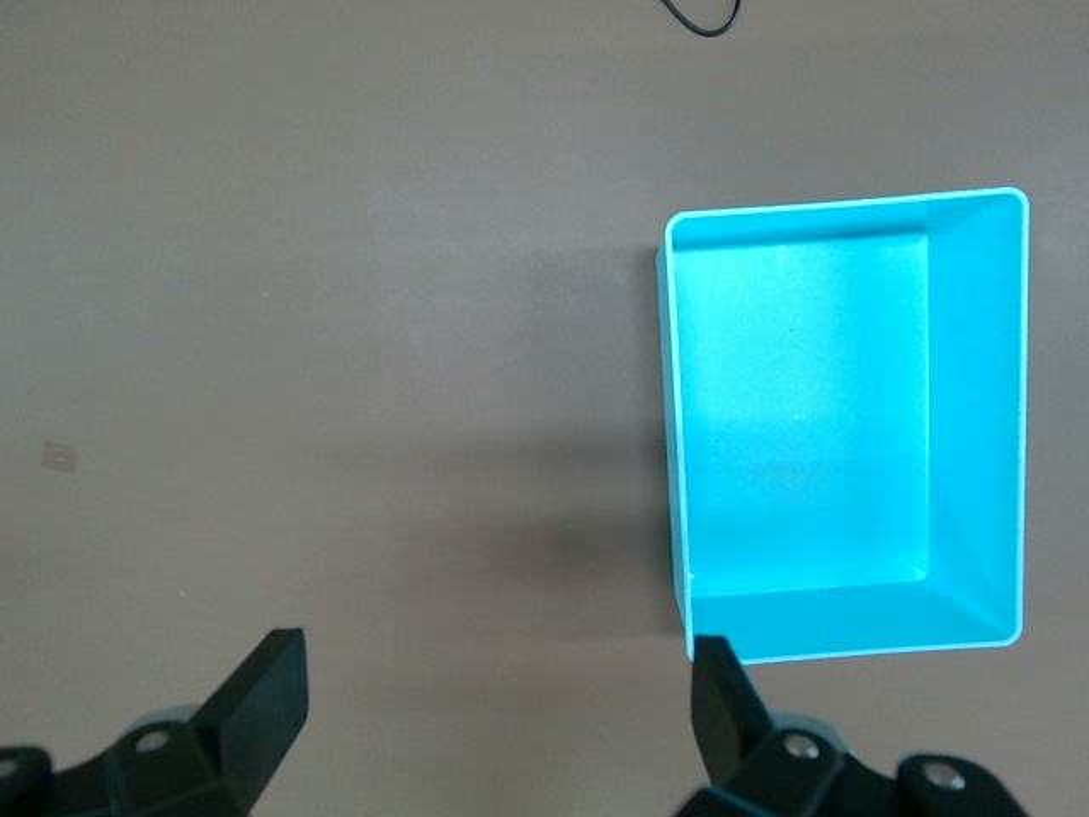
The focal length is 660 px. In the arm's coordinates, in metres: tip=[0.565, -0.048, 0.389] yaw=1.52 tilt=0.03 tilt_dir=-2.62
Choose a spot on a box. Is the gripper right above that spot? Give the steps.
Box: pixel (672, 426)
Going straight down, the gripper lands at: (539, 440)
Gap right in the image ≈ 0.102 m
Gap up in the image ≈ 0.016 m
Image right, in the arm's axes = (cos(yaw), sin(yaw)) = (cos(1.52), sin(1.52)) = (0.051, 0.999)
Image up, in the arm's axes = (-sin(yaw), cos(yaw)) = (-0.999, 0.051)
Move = gap right * image right + gap up * image up = 0.102 * (0.051, 0.999) + 0.016 * (-0.999, 0.051) = (-0.011, 0.103) m
New position = tip + move = (0.565, -0.048) + (-0.011, 0.103) = (0.554, 0.055) m
Length of the move = sqrt((-0.011)^2 + 0.103^2) = 0.104 m
Lined up (within 0.02 m)? 0.104 >= 0.02, so no
